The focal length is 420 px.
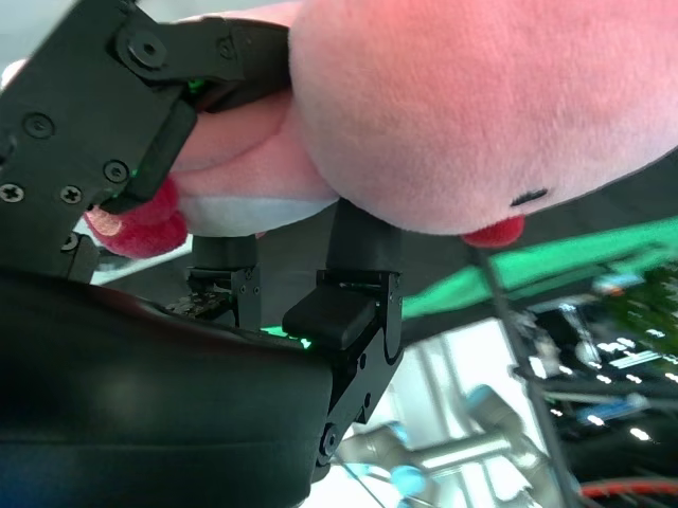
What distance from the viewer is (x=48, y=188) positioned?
0.207 ft

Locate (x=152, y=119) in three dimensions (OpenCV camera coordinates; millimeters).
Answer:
(-34, -25, 74)

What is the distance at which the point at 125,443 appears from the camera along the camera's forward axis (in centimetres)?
5.6

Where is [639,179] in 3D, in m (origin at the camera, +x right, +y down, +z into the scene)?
(0.500, -0.130, 0.694)

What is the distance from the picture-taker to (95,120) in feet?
0.221

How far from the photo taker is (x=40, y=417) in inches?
1.97

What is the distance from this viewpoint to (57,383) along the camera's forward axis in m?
0.052

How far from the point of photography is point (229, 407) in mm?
67

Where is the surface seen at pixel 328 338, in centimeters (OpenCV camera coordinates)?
(-0.3, 2.1, 10.9)

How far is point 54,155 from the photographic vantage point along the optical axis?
64mm

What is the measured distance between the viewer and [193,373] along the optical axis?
6.3 centimetres

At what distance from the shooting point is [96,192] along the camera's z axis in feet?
0.224

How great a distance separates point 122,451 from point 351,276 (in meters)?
0.084

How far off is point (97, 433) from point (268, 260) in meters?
0.741

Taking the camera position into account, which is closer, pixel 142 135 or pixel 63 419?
pixel 63 419

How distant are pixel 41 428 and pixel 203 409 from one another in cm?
2.1

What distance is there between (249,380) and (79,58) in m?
0.059
